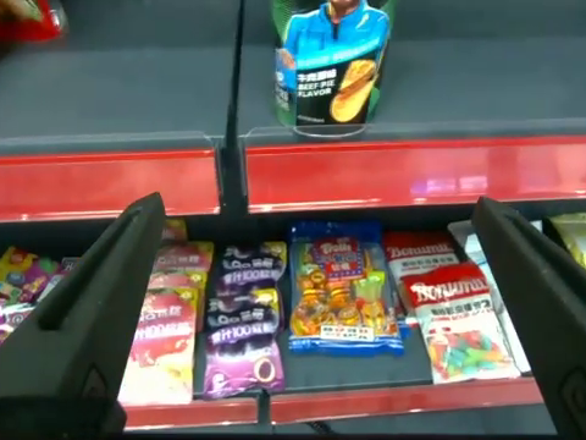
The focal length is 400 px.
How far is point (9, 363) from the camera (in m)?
0.072
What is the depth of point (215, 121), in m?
0.257
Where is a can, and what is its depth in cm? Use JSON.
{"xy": [333, 32], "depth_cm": 19.3}
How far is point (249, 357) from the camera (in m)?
0.568
